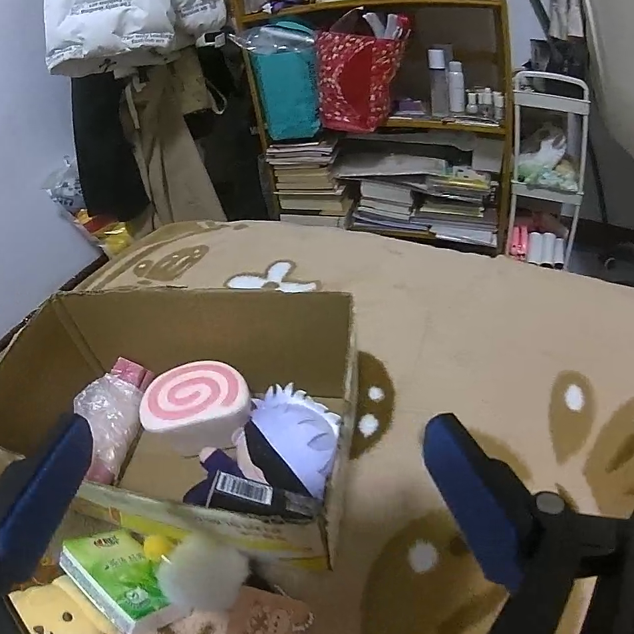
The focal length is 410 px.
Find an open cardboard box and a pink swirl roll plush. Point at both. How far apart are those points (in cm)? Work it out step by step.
Open cardboard box: at (207, 317), depth ≈ 28.8 cm
Pink swirl roll plush: at (193, 407), depth ≈ 27.2 cm
Offset in the image plane ≈ 6.2 cm
Depth offset = 28.8 - 27.2 = 1.6 cm
Distance = √(offset in the image plane² + depth offset²) = √(6.2² + 1.6²) = 6.4 cm
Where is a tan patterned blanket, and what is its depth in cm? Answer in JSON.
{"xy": [526, 358], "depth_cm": 31.0}
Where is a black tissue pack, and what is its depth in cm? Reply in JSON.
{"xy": [251, 488], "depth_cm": 21.1}
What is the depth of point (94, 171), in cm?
106.8
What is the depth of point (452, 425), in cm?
9.4
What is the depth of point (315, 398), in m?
0.317
